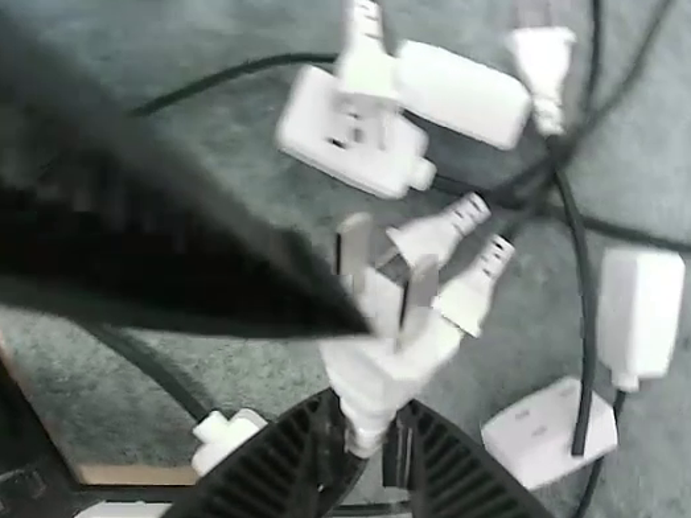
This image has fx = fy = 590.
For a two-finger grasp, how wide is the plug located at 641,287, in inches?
Somewhere near 1.3 in.

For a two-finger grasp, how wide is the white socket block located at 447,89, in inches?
Somewhere near 0.9 in.

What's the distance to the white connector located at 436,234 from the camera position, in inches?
Depth: 9.2 in.

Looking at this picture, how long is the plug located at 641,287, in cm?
Around 5.9 cm, longest side.

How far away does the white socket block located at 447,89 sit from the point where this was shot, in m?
About 0.209 m from the camera.

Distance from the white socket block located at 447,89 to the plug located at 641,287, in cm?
Around 10.6 cm, point to point.

